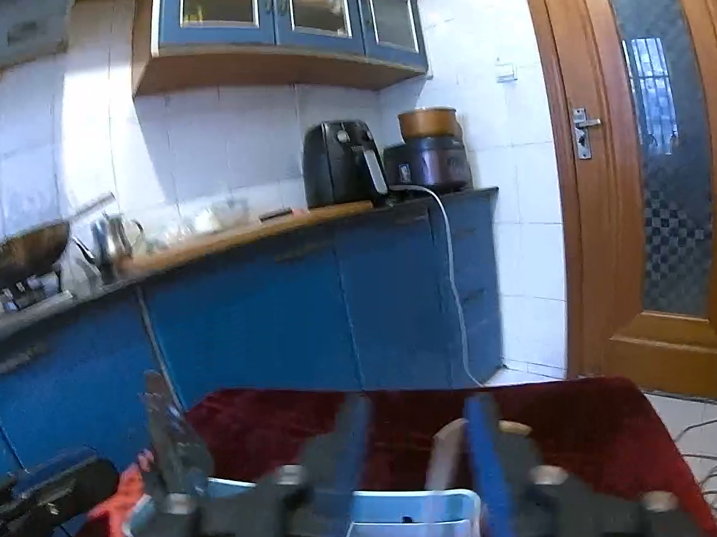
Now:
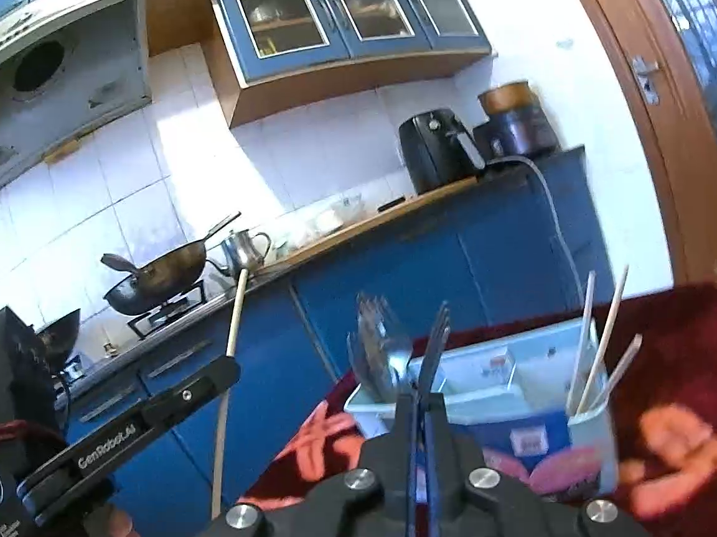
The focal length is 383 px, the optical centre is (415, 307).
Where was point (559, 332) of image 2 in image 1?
[420, 497]
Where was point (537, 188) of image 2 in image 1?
[437, 224]
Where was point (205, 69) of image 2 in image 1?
[130, 26]
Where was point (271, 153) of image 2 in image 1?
[168, 133]
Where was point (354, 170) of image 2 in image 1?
[248, 170]
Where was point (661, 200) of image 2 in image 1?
[569, 259]
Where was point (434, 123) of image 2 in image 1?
[343, 135]
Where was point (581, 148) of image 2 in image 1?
[494, 190]
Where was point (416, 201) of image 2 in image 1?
[302, 218]
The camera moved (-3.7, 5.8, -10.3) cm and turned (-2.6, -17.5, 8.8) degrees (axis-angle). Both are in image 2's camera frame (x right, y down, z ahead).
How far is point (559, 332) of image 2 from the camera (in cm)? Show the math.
Match in image 1: (420, 497)
Lens distortion: too large to triangulate
Estimated depth ~ 25.5 cm
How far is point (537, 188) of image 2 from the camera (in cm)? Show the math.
Match in image 1: (437, 224)
Lens distortion: too large to triangulate
Estimated depth ~ 120.5 cm
